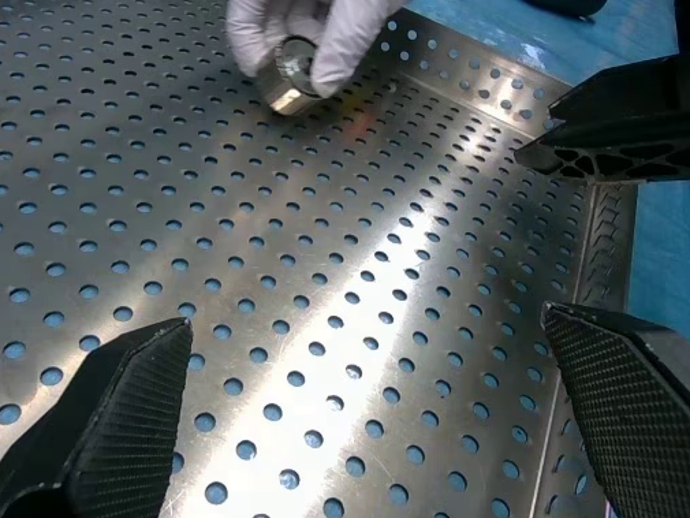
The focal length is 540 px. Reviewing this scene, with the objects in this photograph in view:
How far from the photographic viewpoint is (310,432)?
16.8cm

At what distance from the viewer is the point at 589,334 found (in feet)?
0.302

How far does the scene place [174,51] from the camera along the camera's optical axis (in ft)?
0.988

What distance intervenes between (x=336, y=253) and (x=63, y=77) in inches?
6.44

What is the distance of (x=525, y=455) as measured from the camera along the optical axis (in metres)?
0.187

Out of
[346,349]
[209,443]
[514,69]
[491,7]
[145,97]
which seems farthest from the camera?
[491,7]

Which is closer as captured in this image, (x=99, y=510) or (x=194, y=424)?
(x=99, y=510)

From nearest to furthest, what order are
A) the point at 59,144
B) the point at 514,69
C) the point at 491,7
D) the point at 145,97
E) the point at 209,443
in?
the point at 209,443
the point at 59,144
the point at 145,97
the point at 514,69
the point at 491,7

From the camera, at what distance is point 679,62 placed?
217 mm

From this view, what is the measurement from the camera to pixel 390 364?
0.642 ft

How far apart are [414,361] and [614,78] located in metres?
0.157

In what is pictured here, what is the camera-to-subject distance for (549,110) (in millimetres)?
275

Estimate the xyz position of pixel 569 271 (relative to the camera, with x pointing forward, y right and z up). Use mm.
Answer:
(270, 110, -6)

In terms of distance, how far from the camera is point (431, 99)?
1.182 ft

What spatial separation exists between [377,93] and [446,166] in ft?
0.246

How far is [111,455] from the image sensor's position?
0.220 ft

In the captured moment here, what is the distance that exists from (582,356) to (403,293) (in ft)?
0.429

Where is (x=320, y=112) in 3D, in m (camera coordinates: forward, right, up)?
(0.302, -0.014, 0.082)

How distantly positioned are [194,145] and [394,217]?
10.0cm

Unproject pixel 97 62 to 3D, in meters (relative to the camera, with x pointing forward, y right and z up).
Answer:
(0.271, -0.130, 0.103)

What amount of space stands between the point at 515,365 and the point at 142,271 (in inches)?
5.80

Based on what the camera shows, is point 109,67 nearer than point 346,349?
No

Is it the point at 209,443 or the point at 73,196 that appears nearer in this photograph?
the point at 209,443
